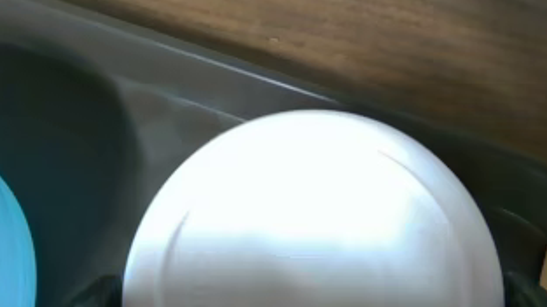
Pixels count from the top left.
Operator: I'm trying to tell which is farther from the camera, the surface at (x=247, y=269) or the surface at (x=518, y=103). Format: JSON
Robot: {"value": "surface at (x=518, y=103)"}
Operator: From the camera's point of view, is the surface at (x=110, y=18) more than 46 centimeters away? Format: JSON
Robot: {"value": false}
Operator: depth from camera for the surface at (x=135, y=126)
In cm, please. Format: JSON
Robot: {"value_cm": 18.4}
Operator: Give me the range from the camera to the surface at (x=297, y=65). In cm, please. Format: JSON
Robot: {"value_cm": 18.6}
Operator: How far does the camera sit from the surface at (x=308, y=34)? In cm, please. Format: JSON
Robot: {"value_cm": 18.9}
